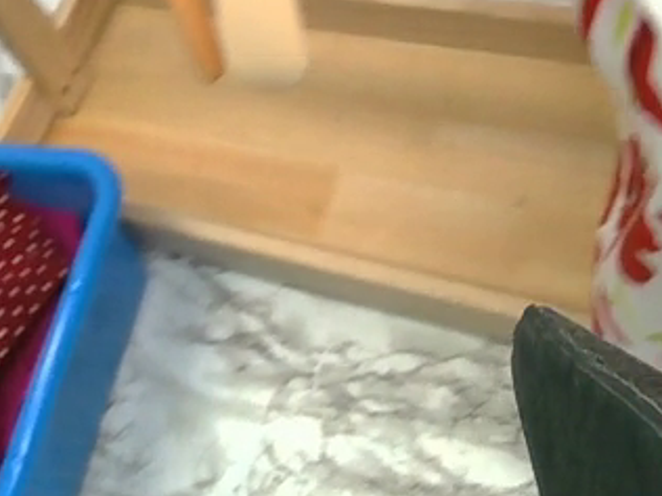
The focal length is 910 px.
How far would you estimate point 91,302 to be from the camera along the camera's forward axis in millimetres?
583

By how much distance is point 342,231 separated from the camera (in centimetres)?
68.0

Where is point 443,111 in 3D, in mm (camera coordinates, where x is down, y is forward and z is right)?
(-105, 699, 85)

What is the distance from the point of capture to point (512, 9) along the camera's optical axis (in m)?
0.670

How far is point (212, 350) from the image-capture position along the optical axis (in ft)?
2.211

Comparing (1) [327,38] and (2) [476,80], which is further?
(1) [327,38]

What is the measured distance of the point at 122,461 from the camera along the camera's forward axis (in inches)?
25.84

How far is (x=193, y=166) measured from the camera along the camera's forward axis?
0.740 m

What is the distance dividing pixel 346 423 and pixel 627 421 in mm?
534

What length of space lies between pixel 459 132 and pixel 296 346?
0.659 feet

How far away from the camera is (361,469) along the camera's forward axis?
611 millimetres

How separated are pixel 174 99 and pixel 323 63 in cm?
13.3

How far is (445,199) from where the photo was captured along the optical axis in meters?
0.669

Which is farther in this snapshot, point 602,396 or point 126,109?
point 126,109

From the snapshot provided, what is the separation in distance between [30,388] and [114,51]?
373 millimetres

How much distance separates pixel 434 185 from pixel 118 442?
30.0 centimetres

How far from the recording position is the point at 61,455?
604 mm

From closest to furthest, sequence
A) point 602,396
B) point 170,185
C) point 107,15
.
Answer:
point 602,396 < point 170,185 < point 107,15

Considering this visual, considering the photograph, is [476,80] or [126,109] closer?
[476,80]

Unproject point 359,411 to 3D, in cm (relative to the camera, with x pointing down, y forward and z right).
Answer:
(11.1, 62.8, 1.8)

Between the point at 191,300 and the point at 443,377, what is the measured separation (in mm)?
202

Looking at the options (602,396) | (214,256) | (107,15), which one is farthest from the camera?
(107,15)

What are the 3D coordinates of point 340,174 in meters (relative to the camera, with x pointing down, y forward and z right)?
(-0.057, 0.700, 0.006)
